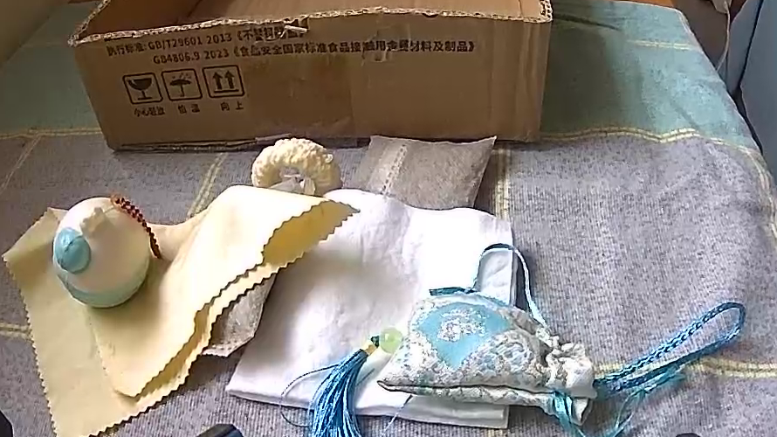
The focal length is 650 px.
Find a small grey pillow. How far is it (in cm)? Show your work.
Position in the image: (429, 175)
Edges: (354, 172), (484, 173)
Span in pixels = √((484 − 354)² + (173 − 172)²) = 130 px
Physical span ≈ 6.3 cm
Depth = focal length × physical span / span in pixels = 650 × 6.3 / 130 = 31.5 cm
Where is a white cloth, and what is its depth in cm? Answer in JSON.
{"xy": [356, 286], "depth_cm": 25.9}
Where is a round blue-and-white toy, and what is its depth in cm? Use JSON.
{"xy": [99, 242], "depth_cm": 23.6}
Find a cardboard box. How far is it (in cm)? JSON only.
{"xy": [443, 21], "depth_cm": 28.3}
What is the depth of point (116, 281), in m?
0.246
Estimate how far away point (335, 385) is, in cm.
23.3
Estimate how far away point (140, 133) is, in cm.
33.0
